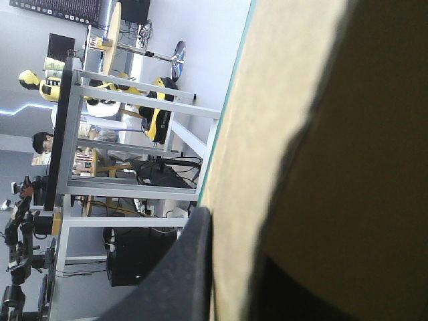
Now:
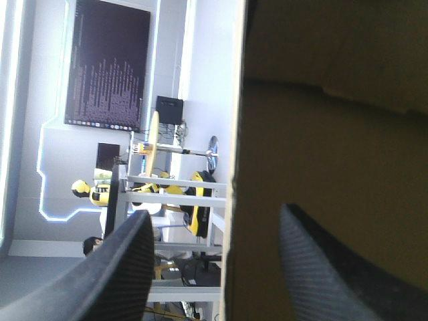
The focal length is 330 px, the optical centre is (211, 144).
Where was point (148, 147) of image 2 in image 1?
[107, 42]
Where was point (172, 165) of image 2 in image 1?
[133, 68]
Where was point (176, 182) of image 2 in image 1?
[136, 85]
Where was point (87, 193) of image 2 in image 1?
[37, 86]
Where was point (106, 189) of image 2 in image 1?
[58, 82]
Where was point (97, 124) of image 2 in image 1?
[50, 11]
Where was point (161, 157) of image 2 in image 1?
[121, 58]
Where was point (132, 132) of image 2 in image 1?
[89, 25]
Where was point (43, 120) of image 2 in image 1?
out of view
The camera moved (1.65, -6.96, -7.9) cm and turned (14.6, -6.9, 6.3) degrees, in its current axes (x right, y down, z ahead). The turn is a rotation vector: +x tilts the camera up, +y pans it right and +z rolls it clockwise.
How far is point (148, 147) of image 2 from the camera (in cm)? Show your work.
Same point in image 1: (107, 42)
Lens distortion: small
Corrected for the turn = (107, 42) rotated by (-14.6, 6.9, -6.3) degrees = (147, 140)
Shift in y = 140 - 147 = -7 px, too small to triangulate
Depth ≈ 377.5 cm
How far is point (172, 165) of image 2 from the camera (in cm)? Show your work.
Same point in image 1: (133, 68)
Lens distortion: small
Corrected for the turn = (133, 68) rotated by (-14.6, 6.9, -6.3) degrees = (172, 160)
Shift in y = 160 - 165 = -5 px, too small to triangulate
Depth ≈ 542.6 cm
